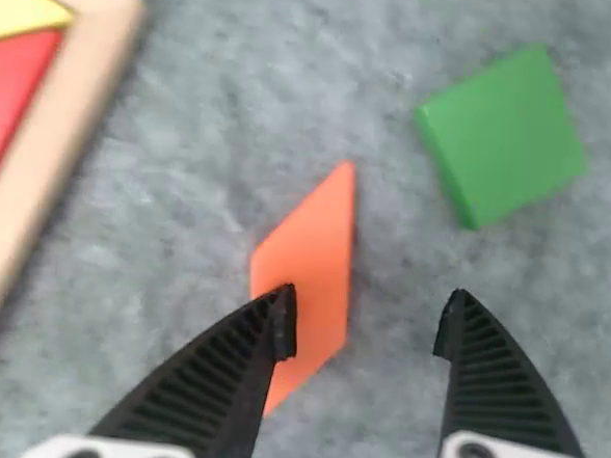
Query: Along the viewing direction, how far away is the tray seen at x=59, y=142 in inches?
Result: 4.2
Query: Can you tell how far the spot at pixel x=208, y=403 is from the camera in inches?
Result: 3.4
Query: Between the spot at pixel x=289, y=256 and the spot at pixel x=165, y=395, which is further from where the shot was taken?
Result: spot at pixel x=289, y=256
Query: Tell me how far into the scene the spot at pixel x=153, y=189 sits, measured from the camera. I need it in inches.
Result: 4.7
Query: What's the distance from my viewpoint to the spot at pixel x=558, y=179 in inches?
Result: 4.7
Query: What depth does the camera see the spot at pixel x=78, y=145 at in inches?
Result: 4.4
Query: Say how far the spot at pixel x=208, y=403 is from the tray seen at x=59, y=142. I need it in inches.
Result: 2.6
